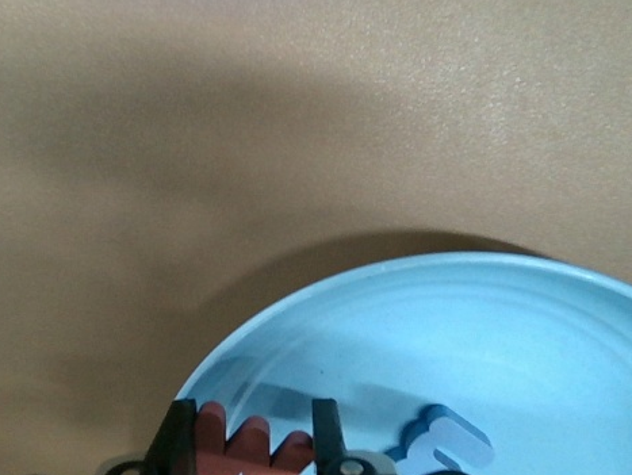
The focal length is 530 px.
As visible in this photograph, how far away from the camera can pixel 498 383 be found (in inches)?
6.74

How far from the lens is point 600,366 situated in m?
0.164

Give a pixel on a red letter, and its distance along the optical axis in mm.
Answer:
[259,462], 146 mm

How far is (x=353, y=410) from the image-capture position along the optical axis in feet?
0.567

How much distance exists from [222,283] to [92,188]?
5.1 centimetres

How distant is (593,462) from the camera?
175 millimetres

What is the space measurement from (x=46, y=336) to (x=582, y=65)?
18.9 centimetres

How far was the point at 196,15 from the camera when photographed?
151 mm

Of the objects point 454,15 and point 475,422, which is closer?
point 454,15

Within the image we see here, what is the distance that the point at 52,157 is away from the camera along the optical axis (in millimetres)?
160

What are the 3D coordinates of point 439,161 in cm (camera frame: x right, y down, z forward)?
(3.7, -2.3, 16.0)

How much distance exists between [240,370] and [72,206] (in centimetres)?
7.6

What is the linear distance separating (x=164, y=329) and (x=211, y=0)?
10.4cm

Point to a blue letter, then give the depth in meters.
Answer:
(440, 443), 0.169 meters

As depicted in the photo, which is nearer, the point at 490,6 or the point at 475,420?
the point at 490,6

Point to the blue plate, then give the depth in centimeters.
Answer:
[556,355], 16.6 centimeters

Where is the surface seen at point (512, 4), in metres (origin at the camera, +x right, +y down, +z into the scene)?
(0.055, -0.066, 0.150)

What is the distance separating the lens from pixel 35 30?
15.2 centimetres

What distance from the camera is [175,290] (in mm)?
170
